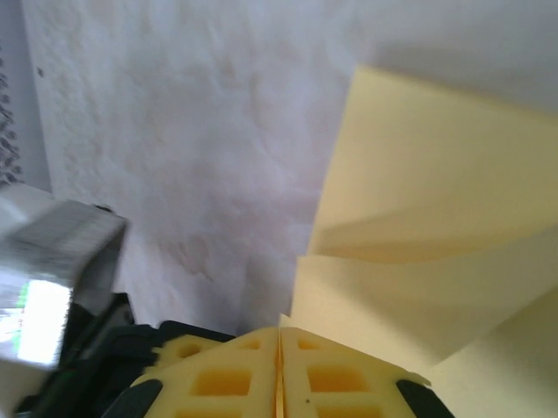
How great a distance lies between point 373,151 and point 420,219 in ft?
0.081

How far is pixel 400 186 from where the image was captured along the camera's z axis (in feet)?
0.327

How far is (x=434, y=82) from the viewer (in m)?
0.089

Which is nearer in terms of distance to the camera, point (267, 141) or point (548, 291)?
point (548, 291)

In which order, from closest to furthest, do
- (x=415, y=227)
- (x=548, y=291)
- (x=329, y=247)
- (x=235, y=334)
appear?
(x=548, y=291) → (x=415, y=227) → (x=329, y=247) → (x=235, y=334)

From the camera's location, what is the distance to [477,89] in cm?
8.1

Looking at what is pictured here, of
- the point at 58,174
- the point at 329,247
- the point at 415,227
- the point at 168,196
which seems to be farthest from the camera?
the point at 58,174

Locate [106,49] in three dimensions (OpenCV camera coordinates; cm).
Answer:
(-13.3, -12.4, 26.6)

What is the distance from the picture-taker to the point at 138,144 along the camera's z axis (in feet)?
0.805

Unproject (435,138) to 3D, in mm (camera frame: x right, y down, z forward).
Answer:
(41, -19, 90)

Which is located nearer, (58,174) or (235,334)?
(235,334)

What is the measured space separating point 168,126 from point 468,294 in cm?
17.9

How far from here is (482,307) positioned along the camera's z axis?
0.086 m

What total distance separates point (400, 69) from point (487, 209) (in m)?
0.044

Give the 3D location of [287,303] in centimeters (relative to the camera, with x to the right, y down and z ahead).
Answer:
(0.4, 4.0, 14.5)

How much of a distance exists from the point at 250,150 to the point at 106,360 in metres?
0.104

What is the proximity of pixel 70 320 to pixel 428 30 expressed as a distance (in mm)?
124

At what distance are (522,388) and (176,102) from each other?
19.2 centimetres

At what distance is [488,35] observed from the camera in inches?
3.09

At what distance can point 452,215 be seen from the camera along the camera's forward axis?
0.089 m

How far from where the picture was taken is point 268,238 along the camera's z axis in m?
0.149

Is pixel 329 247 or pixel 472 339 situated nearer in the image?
pixel 472 339

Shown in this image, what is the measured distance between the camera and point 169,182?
0.215 meters
